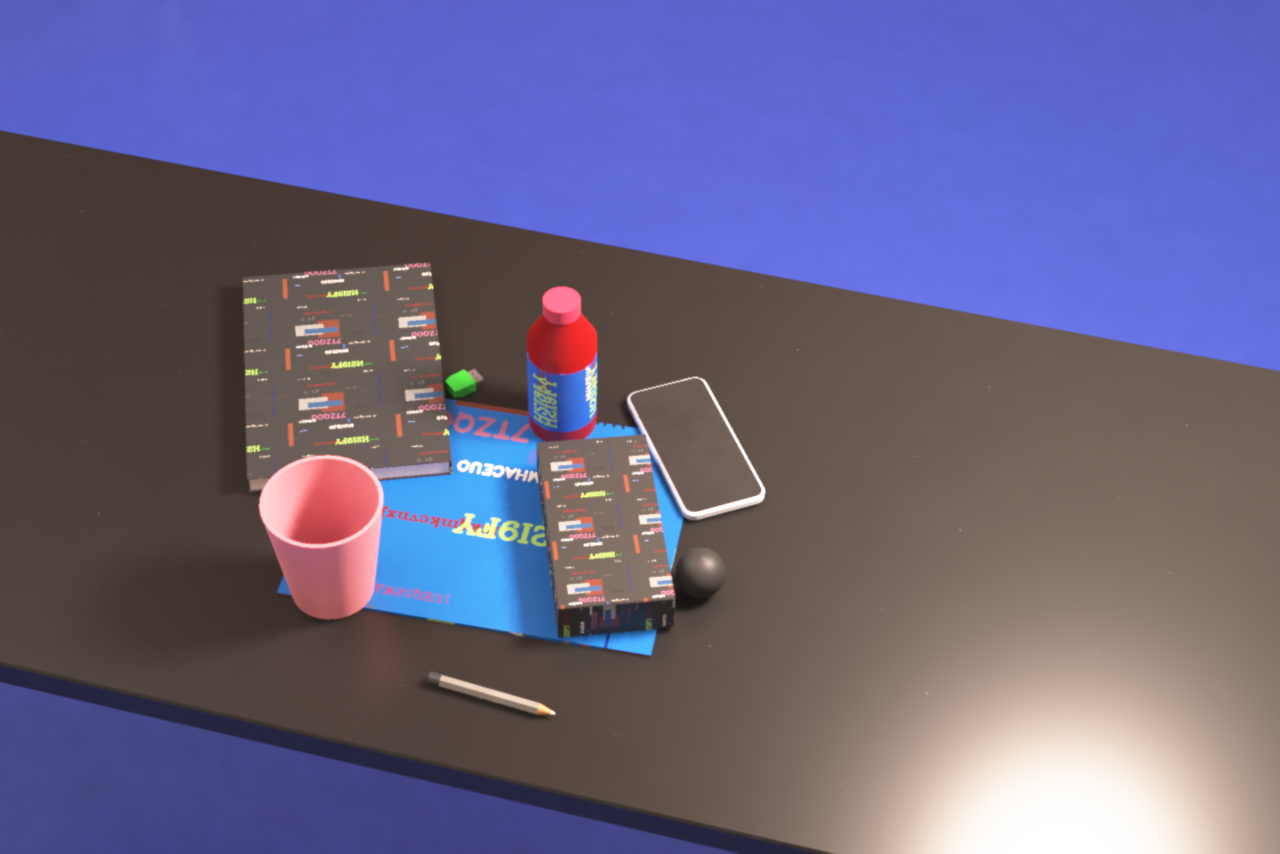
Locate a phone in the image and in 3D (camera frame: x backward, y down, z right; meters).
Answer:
[695, 448], at (-1.767, 0.018, 0.046)

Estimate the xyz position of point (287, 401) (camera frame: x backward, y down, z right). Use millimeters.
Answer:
(-1783, -21, -294)

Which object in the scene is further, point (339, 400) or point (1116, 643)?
point (339, 400)

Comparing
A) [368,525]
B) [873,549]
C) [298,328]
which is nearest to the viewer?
[368,525]

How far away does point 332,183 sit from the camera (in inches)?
120.69

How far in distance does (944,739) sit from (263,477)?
580 mm

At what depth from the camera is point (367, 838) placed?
91.23 inches

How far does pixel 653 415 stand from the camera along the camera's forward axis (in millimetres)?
1792

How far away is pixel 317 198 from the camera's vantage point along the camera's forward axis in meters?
1.99

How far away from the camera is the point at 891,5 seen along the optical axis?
3392 mm

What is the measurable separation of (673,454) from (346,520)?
0.28 m

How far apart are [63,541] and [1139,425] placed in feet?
2.93

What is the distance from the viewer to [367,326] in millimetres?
1846

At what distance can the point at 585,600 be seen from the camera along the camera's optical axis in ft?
5.31

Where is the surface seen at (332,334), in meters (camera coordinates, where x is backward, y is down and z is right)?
(-1.839, -0.080, -0.265)

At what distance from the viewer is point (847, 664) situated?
163.1cm

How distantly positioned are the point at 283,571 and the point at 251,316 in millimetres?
314

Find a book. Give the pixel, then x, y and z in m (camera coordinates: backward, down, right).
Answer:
(344, 372), at (-1.807, -0.046, -0.250)

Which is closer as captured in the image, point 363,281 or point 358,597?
point 358,597
